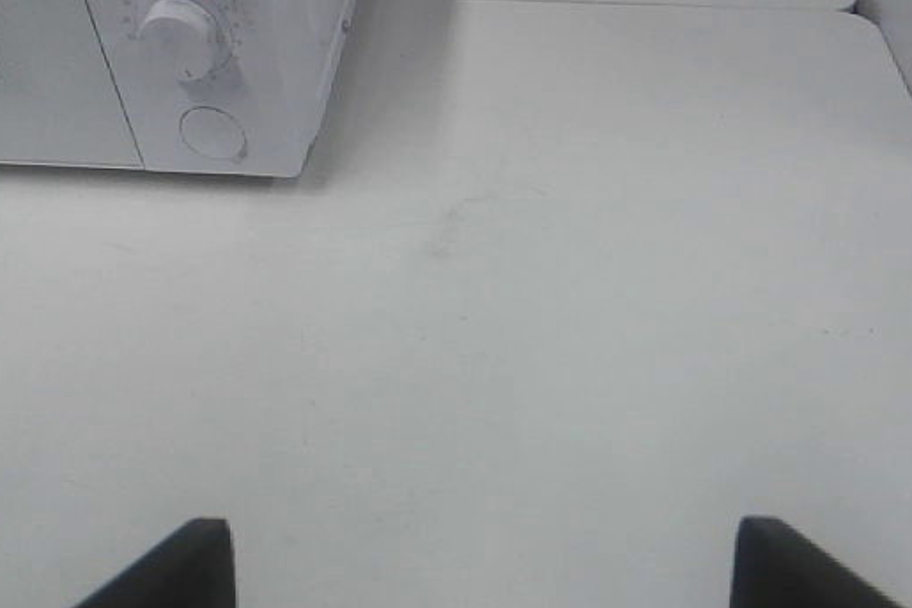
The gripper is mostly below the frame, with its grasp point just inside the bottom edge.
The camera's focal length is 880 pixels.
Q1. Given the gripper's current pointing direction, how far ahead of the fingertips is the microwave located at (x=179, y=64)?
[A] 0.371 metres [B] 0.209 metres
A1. [A]

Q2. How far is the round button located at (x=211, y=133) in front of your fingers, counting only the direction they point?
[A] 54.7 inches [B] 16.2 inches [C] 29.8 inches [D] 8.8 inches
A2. [B]

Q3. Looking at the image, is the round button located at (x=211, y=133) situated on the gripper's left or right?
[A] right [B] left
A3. [B]

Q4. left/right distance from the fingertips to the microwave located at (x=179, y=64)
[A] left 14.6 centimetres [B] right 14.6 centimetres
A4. [A]

